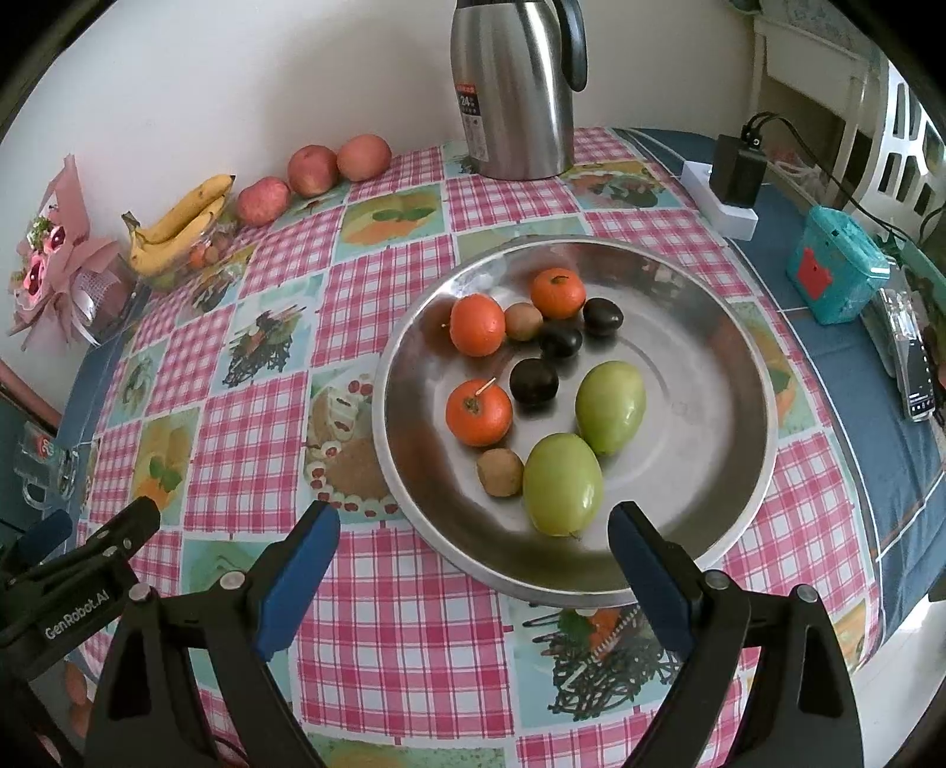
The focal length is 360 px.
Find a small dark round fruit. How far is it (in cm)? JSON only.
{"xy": [533, 380], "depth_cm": 19.7}
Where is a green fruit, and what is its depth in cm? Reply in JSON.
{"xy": [563, 481], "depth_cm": 15.3}
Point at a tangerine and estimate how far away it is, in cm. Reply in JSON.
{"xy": [478, 419], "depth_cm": 18.4}
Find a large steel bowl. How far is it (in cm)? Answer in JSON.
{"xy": [697, 465], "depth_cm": 17.5}
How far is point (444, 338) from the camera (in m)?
0.233
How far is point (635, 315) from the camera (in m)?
0.227
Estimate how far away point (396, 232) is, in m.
0.318
